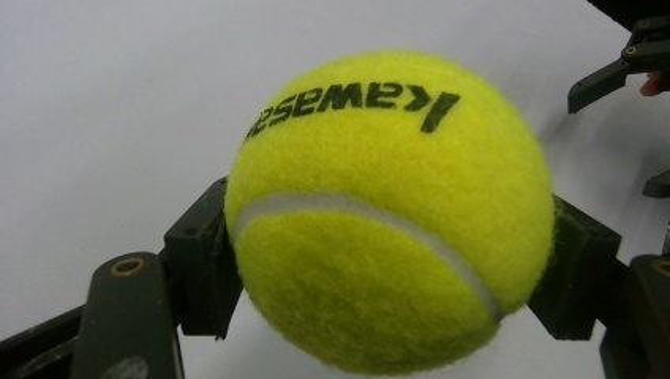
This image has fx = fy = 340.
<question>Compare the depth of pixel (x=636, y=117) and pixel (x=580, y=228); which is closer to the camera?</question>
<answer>Pretty sure it's pixel (x=580, y=228).</answer>
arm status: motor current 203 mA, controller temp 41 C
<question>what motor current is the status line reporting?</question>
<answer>203 mA</answer>
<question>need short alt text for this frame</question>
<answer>Tennis ball held in a black robot gripper</answer>
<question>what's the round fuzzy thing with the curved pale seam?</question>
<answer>A tennis ball</answer>
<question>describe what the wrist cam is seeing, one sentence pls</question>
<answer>A tennis ball is held between two black gripper fingers over a plain pale grey surface, with part of another dark gripper-like mechanism at the right edge.</answer>
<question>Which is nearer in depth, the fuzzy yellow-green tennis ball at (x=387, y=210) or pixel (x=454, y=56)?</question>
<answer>The closer one is the fuzzy yellow-green tennis ball at (x=387, y=210).</answer>
